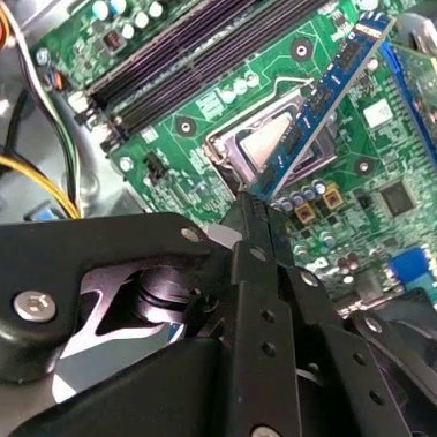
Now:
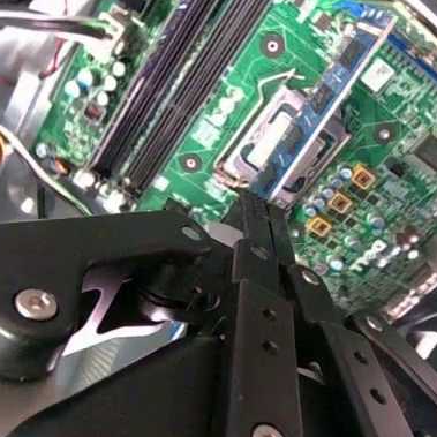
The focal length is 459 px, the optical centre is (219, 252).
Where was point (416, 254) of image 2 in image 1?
[351, 280]
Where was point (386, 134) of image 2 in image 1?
[365, 167]
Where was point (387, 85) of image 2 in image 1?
[382, 126]
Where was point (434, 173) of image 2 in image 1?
[390, 215]
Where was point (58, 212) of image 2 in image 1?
[34, 123]
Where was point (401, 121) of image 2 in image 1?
[381, 161]
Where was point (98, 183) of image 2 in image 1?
[90, 111]
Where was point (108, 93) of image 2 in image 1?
[135, 29]
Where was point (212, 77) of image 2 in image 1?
[238, 56]
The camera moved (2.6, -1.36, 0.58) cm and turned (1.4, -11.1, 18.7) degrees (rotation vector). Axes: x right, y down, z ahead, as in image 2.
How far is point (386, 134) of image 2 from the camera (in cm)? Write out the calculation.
Match in image 1: (365, 167)
Lens distortion: small
With the camera's turn undone = (365, 167) rotated by (-1.4, 11.1, -18.7) degrees = (431, 112)
Parallax in x = 431 - 386 = 45 px
Pixels from centre = 431 - 219 = 212 px
Depth = (focal length * move right - pixels from centre * move ahead) / parallax = (459 * 2.6 - 212 * 0.58) / 45 = (1193.4 - 122.96) / 45 = 1070.44 / 45 = 23.8 cm
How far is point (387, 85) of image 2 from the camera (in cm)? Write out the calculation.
Match in image 1: (382, 126)
Lens distortion: small
With the camera's turn undone = (382, 126) rotated by (-1.4, 11.1, -18.7) degrees = (434, 64)
Parallax in x = 434 - 387 = 47 px
Pixels from centre = 434 - 219 = 215 px
Depth = (focal length * move right - pixels from centre * move ahead) / parallax = (459 * 2.6 - 215 * 0.58) / 47 = (1193.4 - 124.7) / 47 = 1068.7 / 47 = 22.7 cm
